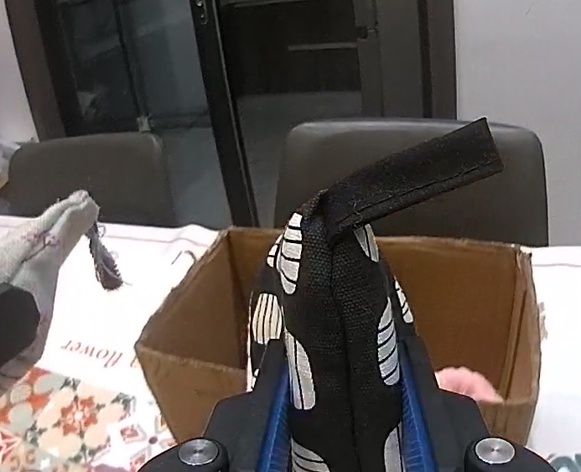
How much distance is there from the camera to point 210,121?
1720 millimetres

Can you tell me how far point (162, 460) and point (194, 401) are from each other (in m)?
0.234

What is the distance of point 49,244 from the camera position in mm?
137

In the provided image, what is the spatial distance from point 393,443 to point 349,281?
37 mm

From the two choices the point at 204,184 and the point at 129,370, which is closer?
the point at 129,370

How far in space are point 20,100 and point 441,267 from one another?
6.421 feet

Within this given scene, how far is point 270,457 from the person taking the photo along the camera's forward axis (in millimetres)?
81

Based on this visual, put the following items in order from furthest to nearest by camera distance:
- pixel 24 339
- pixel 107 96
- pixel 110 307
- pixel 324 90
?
pixel 324 90, pixel 107 96, pixel 110 307, pixel 24 339

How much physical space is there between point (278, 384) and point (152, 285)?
0.554m

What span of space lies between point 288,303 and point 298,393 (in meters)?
0.019

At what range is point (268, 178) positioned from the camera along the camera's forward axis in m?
2.522

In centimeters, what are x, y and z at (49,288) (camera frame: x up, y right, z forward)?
(-1.5, -6.7, 13.2)

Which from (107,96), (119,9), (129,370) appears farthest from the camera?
(107,96)

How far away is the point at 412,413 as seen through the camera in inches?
3.50

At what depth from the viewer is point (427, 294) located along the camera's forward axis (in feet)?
1.231

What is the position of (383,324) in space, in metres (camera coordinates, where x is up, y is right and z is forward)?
(-0.017, 0.018, 0.097)

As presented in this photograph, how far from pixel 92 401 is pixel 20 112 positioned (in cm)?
176.4

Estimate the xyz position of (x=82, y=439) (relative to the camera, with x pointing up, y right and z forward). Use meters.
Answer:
(-0.189, -0.197, 0.429)

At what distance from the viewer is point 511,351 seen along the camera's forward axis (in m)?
0.344

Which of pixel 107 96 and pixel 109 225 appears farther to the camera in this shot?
pixel 107 96

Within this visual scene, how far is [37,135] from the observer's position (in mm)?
1866

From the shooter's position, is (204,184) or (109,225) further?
(204,184)

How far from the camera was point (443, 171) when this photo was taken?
0.090m
